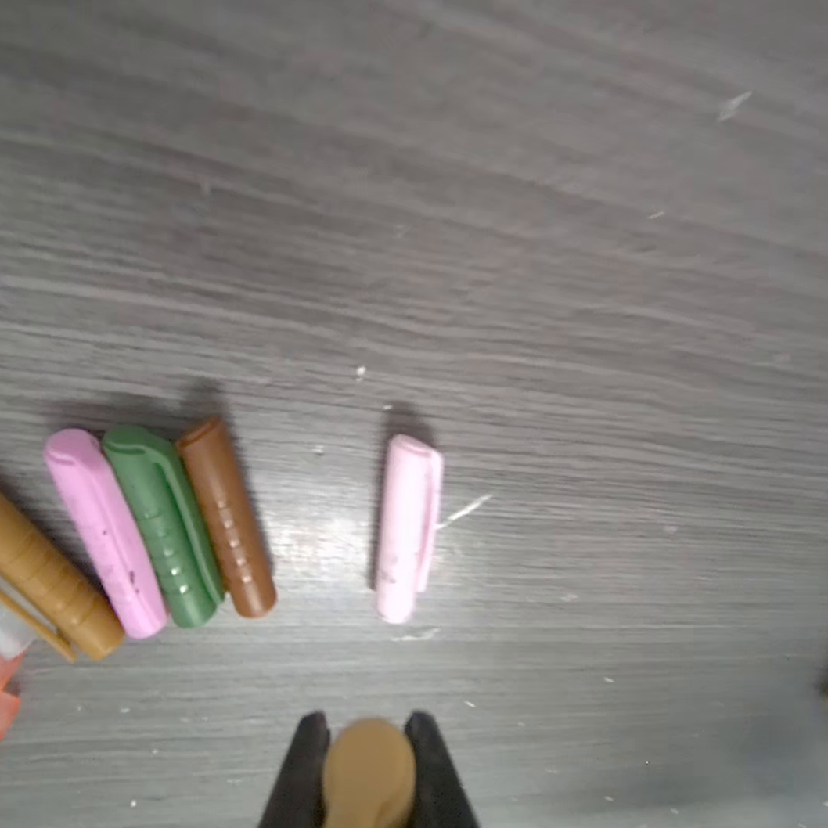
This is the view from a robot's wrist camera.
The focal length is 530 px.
**Compute the real length of the lone pale pink plastic cap at (408, 529).**
~2.3in.

**How far does the stubby tan plastic pen cap at (363, 782) lie from the point of view of this shot?**
~2.9in.

**What distance is there between the lone pale pink plastic cap at (408, 529) and the stubby tan plastic pen cap at (363, 782)?**
~3.4in.

**How far does the lone pale pink plastic cap at (408, 529) lie from the point of view of this shot?**
~6.1in.

